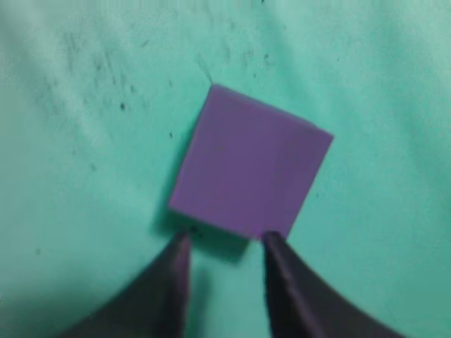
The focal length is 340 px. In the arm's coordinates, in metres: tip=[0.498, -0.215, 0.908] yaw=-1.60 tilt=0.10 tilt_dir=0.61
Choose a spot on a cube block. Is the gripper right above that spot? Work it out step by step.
Cube block: pixel (250, 173)
Where the gripper would land: (227, 188)
Offset right in the picture ≈ 0.011 m
Offset up in the picture ≈ 0.006 m
Picture right, in the arm's axes = (cos(yaw), sin(yaw)) = (cos(-1.60), sin(-1.60)) = (-0.029, -1.000)
Picture up, in the arm's axes = (-sin(yaw), cos(yaw)) = (1.000, -0.029)
Move = offset right × picture right + offset up × picture up = 0.011 × (-0.029, -1.000) + 0.006 × (1.000, -0.029) = (0.006, -0.011) m
New position = tip + move = (0.498, -0.215) + (0.006, -0.011) = (0.504, -0.226) m
Length of the move = √(0.006² + (-0.011)²) = 0.013 m
Lined up (within 0.02 m)? 0.013 < 0.02, so yes
